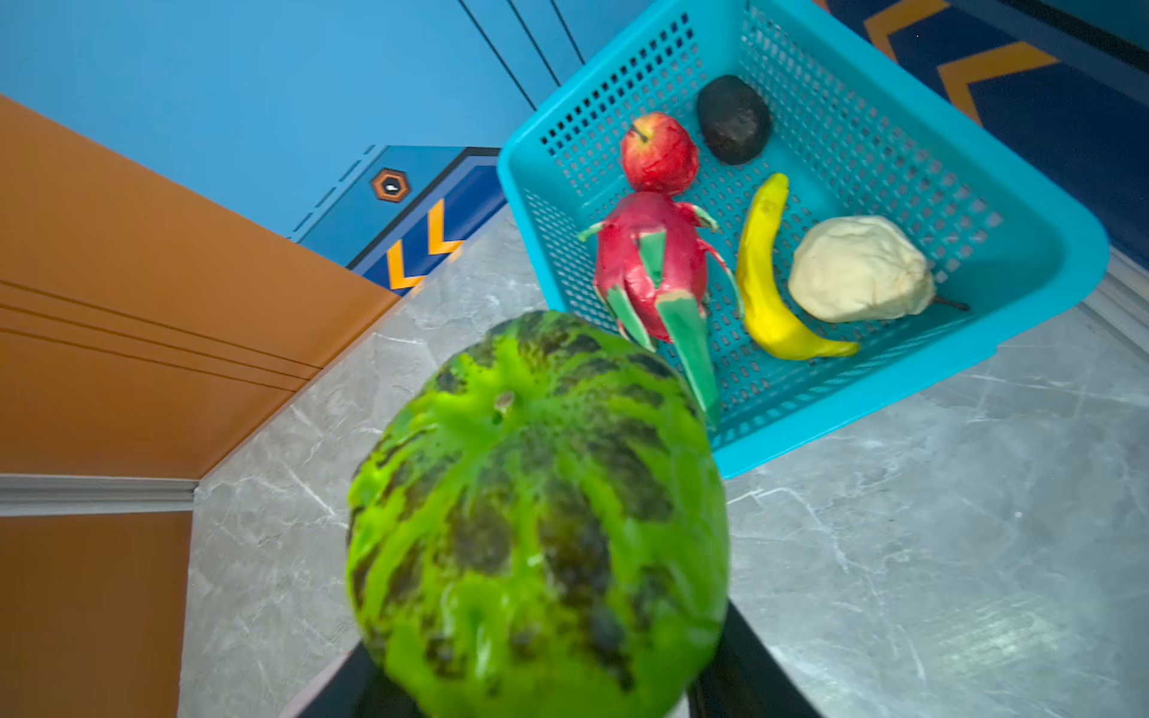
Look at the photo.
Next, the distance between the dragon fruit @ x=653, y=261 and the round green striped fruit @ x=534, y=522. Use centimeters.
26.5 centimeters
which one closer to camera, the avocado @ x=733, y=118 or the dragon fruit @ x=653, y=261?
the dragon fruit
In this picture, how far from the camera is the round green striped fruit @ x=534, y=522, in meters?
0.056 meters
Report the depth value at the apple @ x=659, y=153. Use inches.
14.2 inches
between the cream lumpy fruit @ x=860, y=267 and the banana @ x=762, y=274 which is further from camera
the banana
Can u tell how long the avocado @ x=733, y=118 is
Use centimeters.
8.0 centimeters
